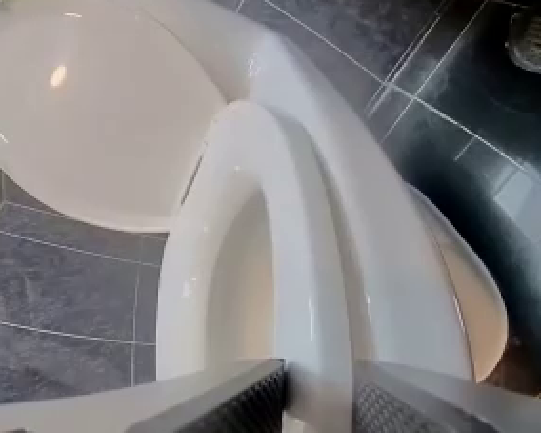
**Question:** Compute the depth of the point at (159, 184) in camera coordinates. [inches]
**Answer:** 17.2 inches

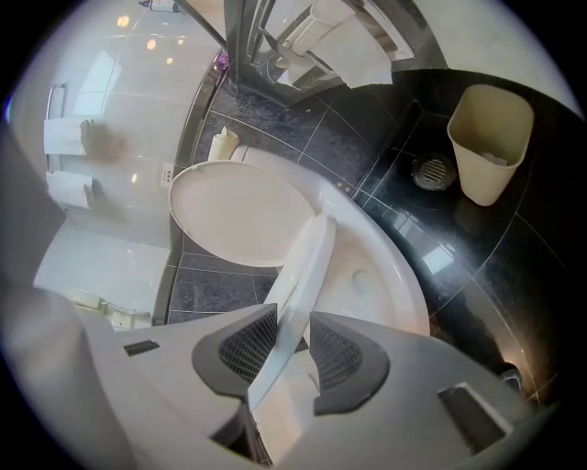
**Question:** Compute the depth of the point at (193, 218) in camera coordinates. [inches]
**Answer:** 15.3 inches

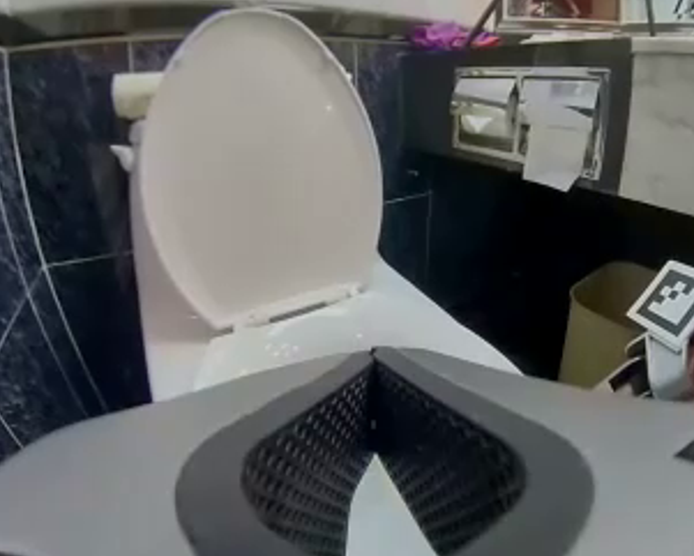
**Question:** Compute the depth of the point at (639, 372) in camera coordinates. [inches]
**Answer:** 9.5 inches

